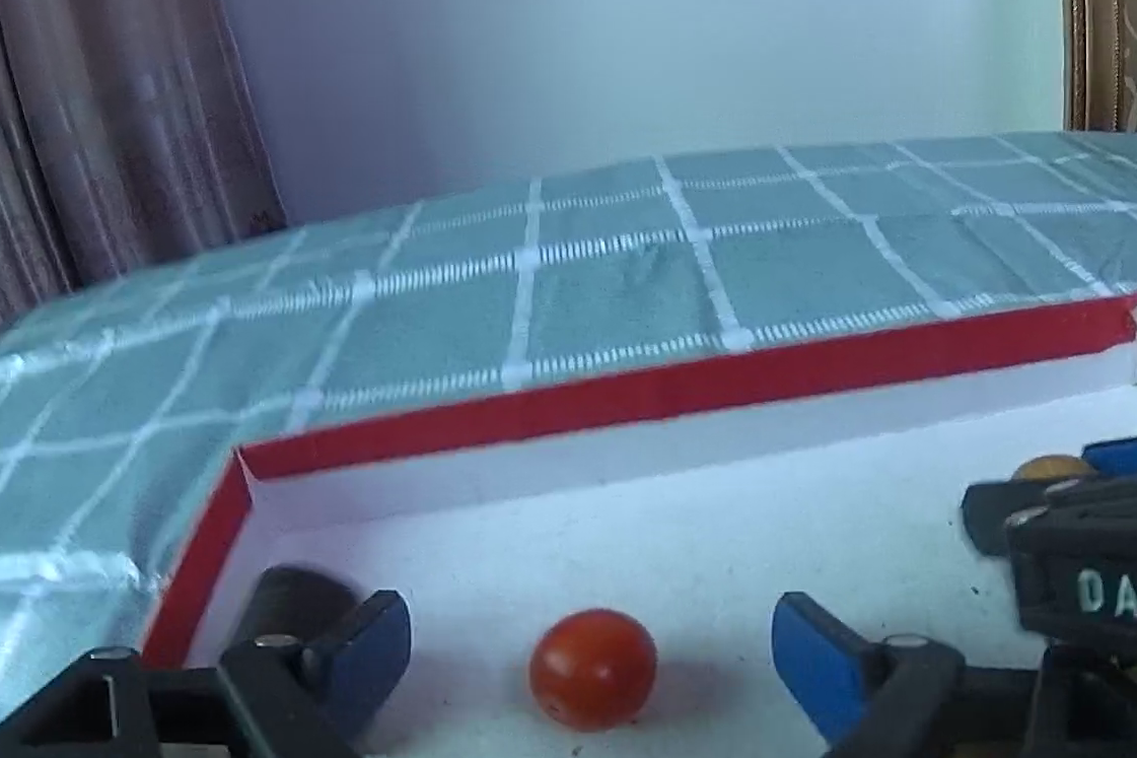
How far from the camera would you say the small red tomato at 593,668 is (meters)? about 0.149 m
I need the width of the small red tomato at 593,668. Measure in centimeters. about 2.5 cm
